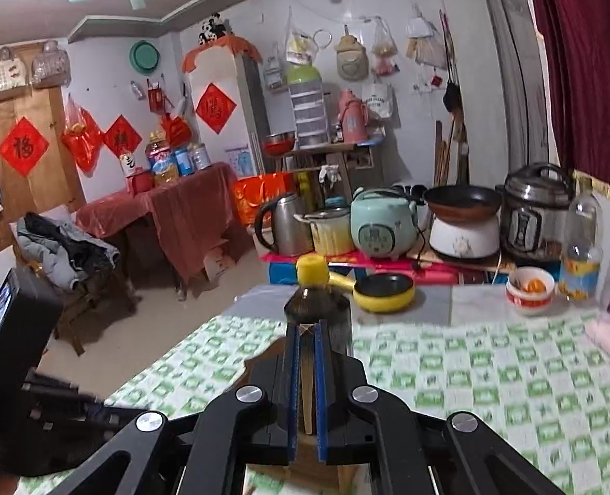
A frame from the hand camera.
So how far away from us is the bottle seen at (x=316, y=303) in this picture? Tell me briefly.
Close to 0.33 m.
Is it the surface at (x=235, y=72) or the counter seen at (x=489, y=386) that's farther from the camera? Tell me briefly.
The surface at (x=235, y=72), it's more distant.
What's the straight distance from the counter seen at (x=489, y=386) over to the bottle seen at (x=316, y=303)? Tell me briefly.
Around 0.34 m, point to point.
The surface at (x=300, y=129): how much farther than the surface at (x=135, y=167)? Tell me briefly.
My estimate is 0.49 m.
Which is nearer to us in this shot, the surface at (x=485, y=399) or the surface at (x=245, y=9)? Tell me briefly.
The surface at (x=485, y=399) is closest.
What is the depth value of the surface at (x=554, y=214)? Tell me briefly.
0.68 m.
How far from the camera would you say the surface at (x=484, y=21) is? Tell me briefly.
Approximately 1.48 m.
